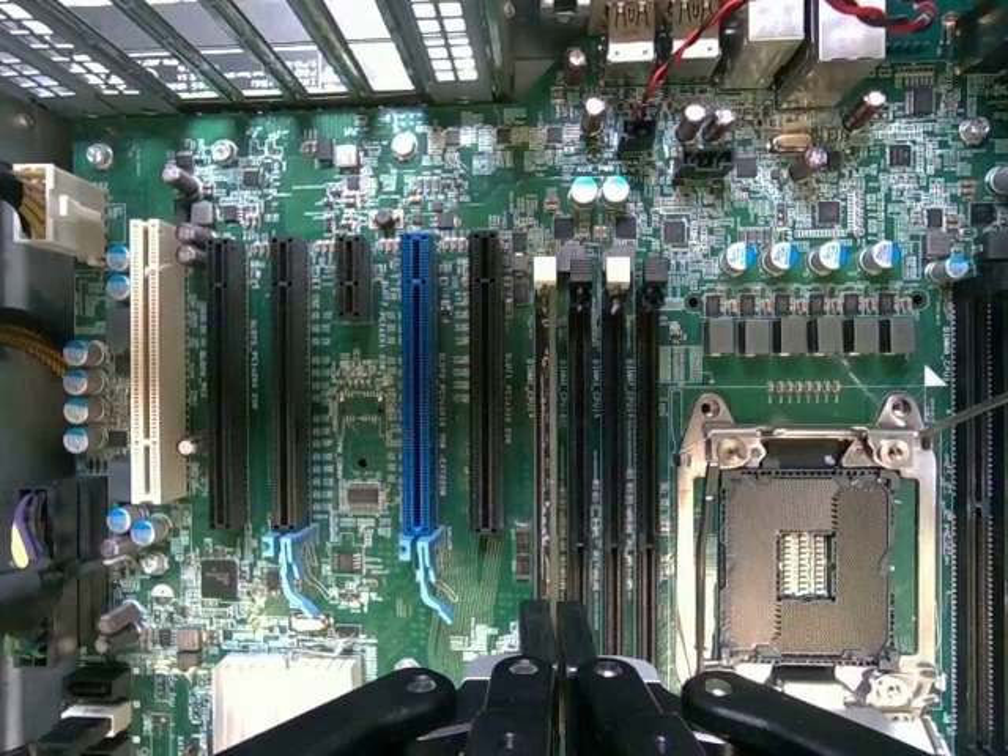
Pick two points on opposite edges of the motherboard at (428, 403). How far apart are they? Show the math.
Physical size ≈ 27.4 cm
Opposite edges: (68, 405), (960, 401)
Size in pixels = √((960 - 68)² + (405 - 401)²) = 892 px
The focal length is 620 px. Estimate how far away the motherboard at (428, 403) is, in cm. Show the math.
Distance = focal length × physical size / size in pixels = 620 × 27.4 / 892 = 19.0 cm
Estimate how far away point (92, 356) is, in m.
0.195
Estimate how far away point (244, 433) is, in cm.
19.6
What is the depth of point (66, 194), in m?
0.183
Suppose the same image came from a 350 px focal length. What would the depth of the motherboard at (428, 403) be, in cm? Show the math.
Distance = focal length × physical size / size in pixels = 350 × 27.4 / 892 = 10.8 cm
